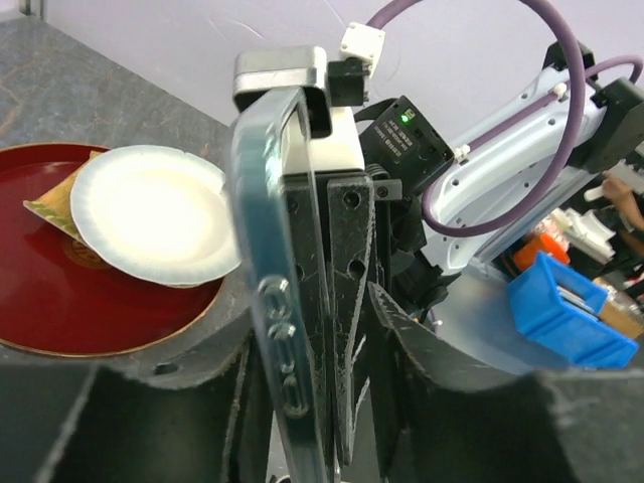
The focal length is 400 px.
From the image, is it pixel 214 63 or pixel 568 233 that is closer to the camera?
pixel 214 63

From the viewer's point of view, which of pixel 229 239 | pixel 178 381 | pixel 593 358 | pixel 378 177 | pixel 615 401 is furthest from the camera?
pixel 593 358

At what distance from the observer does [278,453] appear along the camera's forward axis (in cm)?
41.1

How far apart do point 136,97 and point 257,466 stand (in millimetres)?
709

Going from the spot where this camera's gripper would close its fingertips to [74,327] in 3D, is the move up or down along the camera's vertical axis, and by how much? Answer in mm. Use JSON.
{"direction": "down", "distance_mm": 66}

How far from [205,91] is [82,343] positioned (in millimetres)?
550

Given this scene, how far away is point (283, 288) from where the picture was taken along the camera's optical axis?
83 mm

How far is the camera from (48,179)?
482 millimetres

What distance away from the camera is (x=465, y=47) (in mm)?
652

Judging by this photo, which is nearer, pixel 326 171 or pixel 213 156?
pixel 326 171

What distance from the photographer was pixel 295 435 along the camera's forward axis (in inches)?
4.04

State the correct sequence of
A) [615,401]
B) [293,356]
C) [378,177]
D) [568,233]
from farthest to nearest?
[568,233], [378,177], [293,356], [615,401]

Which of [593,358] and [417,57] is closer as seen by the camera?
[417,57]

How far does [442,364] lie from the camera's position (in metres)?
0.075

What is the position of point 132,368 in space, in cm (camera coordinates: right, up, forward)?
(-19.7, -12.7, 39.5)

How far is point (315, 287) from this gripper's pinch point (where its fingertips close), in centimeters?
2.5

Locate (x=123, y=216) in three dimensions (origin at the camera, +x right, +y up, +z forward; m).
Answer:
(-0.238, 0.030, 0.456)

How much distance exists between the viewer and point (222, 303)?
498 millimetres

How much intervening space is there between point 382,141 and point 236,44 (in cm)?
56.5

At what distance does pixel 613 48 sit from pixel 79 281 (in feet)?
2.757

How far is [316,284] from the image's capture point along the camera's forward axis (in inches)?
6.85

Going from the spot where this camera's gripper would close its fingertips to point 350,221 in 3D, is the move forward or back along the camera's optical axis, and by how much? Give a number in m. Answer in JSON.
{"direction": "forward", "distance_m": 0.034}

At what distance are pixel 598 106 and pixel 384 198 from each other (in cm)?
25.5

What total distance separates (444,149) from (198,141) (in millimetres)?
532

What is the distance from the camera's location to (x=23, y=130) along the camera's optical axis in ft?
1.687

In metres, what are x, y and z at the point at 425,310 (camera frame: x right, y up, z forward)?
(0.142, -0.099, 0.575)

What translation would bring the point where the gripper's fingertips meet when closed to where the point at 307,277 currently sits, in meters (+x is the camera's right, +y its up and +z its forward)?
(-0.007, 0.003, 0.024)
